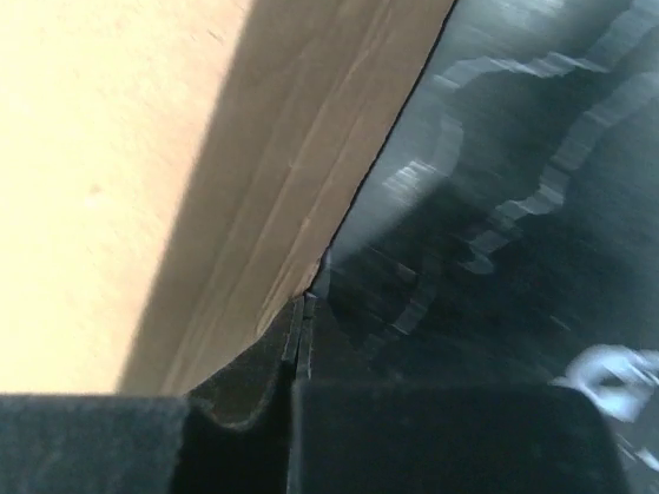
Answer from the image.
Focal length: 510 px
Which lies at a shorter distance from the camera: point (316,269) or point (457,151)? Point (457,151)
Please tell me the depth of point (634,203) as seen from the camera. 4.3 inches
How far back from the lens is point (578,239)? 4.6 inches
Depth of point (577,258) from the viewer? 4.7 inches
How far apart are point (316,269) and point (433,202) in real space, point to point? 1.6 inches
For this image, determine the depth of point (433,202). 5.1 inches
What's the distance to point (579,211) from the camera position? 4.5 inches
